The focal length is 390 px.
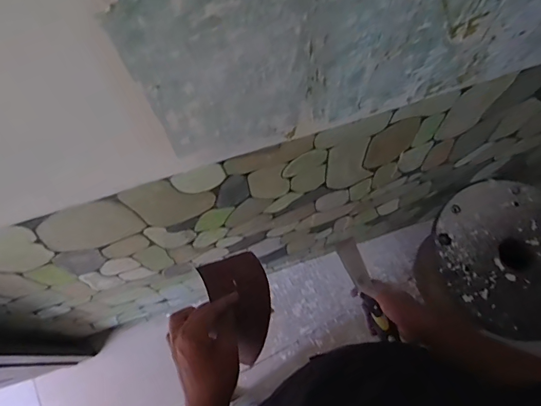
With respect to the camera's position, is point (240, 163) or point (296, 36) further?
point (240, 163)

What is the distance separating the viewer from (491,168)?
4.094 feet

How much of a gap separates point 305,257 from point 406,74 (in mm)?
1029

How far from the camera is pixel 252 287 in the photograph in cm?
54.0

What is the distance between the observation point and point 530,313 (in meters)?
1.124

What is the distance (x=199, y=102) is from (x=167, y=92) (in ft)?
0.151

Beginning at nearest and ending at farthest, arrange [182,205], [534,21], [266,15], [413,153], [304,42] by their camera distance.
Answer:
1. [266,15]
2. [304,42]
3. [534,21]
4. [182,205]
5. [413,153]

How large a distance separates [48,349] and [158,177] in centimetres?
94.1

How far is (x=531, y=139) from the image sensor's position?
1065mm

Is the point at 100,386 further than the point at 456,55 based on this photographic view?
Yes

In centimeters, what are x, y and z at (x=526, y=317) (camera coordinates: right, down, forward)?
(73.7, 33.1, 112.5)

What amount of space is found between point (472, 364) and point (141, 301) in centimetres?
106.2

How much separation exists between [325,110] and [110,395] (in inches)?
63.30

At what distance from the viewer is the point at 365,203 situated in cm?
113.4

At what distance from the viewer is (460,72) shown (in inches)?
24.48

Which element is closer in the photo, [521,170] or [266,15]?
[266,15]

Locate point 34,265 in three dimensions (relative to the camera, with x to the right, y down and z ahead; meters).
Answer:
(-0.457, 0.121, 0.752)

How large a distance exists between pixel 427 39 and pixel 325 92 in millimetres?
150

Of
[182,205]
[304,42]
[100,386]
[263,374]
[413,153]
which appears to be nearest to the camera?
[304,42]

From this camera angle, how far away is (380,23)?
45.7 centimetres

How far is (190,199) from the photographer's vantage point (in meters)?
0.732

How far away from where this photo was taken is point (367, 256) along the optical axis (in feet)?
4.992

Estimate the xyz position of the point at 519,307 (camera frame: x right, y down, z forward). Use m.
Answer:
(0.726, 0.305, 1.137)
